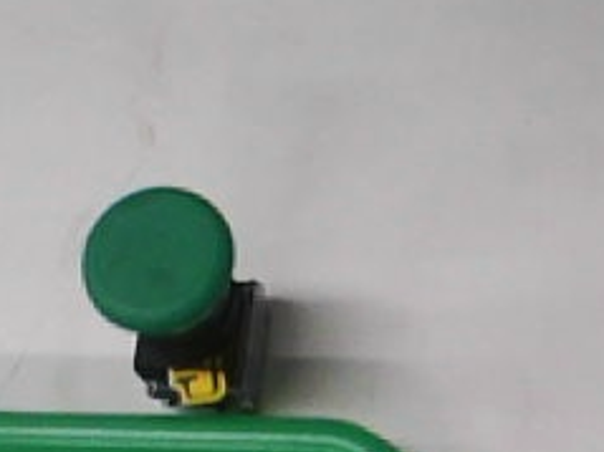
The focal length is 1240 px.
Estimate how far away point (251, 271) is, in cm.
38.4
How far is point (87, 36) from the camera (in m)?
0.424
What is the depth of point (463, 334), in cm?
36.7
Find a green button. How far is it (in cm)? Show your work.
Location: (157, 256)
Edge pixels: (84, 250), (231, 271)
Apparent size = sqrt((231 - 84)^2 + (271 - 250)^2) = 148 px
Physical size ≈ 3.7 cm
Distance = focal length * physical size / apparent size = 1240 * 3.7 / 148 = 31.0 cm
